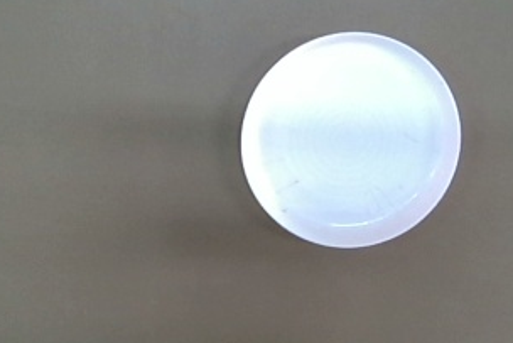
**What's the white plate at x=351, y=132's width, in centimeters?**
Approximately 18.5 centimeters.

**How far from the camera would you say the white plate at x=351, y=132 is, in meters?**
Approximately 0.564 meters.

